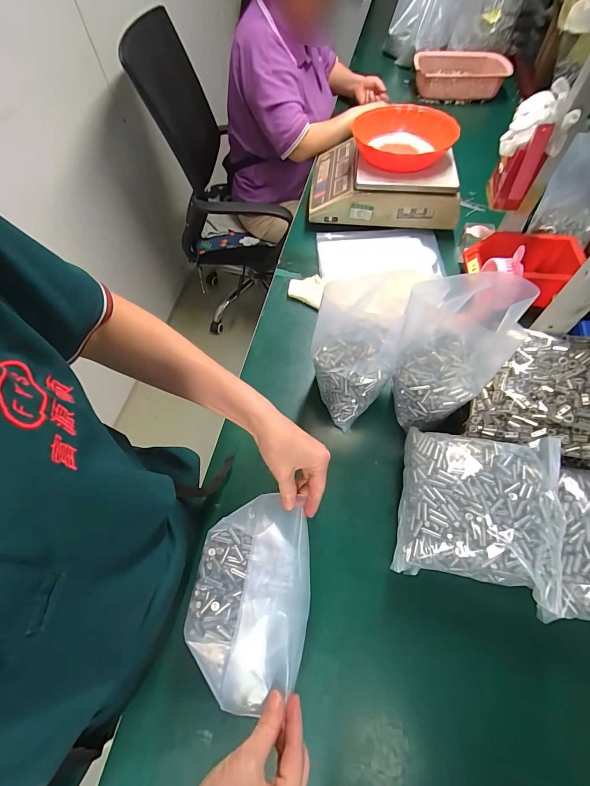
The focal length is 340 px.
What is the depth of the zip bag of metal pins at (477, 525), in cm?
40.0
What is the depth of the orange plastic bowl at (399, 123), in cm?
71.7
